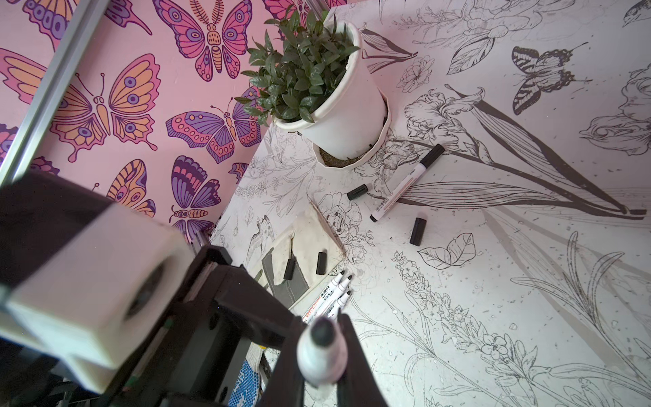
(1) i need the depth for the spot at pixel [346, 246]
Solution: approx. 37.8 cm
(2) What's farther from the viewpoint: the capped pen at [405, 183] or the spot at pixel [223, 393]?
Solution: the capped pen at [405, 183]
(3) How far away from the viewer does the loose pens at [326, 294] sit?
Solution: approx. 36.1 cm
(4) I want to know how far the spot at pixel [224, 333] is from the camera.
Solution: approx. 13.5 cm
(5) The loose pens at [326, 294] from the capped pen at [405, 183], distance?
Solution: approx. 20.0 cm
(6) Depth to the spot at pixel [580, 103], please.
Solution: approx. 24.9 cm
